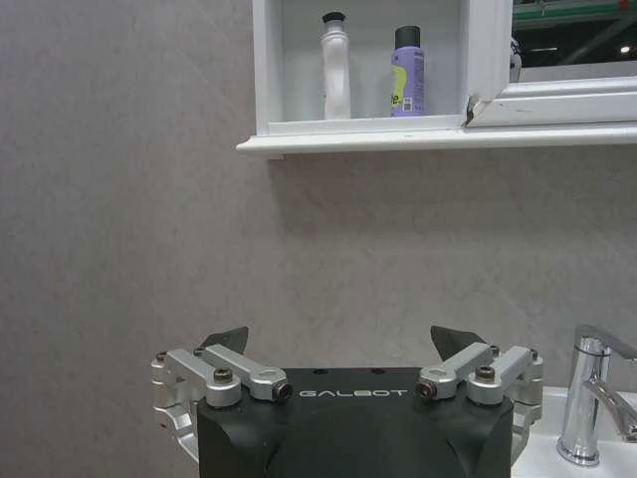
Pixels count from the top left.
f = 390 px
**For the spot at pixel <513, 191> and the spot at pixel <468, 19>, whose distance to the camera is larger?**
The spot at pixel <513, 191>.

**depth of the spot at pixel <51, 29>**
66.2 cm.

**From where this photo was taken, how far away is the spot at pixel <432, 70>?**
57.7 cm.

**What's the distance from my viewpoint to the spot at pixel <364, 17>?**
58.2 cm.

